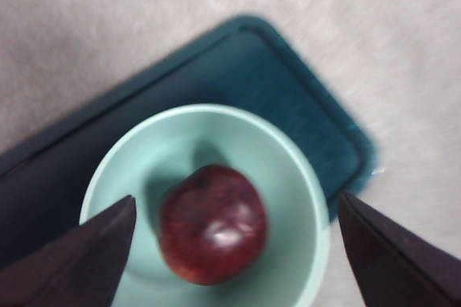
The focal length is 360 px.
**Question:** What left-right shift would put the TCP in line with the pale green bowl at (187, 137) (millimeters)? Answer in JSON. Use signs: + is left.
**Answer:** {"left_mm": 32}

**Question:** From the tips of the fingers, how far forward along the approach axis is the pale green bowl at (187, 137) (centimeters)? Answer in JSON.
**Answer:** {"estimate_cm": 9.6}

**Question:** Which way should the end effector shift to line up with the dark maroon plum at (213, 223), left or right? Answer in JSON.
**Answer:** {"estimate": "left"}

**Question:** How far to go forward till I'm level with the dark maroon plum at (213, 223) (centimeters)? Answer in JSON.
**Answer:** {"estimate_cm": 4.6}

